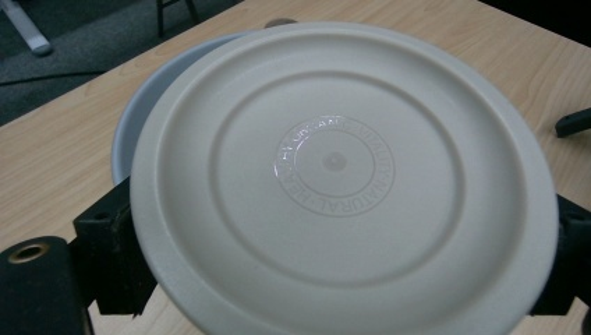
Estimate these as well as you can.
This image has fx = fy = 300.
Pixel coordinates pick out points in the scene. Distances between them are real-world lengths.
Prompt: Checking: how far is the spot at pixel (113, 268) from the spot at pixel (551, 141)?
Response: 14.9 inches

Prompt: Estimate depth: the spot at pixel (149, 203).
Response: 2.5 inches

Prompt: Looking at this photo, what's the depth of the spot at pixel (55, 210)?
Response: 9.8 inches

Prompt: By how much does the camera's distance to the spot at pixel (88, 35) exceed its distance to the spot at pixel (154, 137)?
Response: 50.4 inches

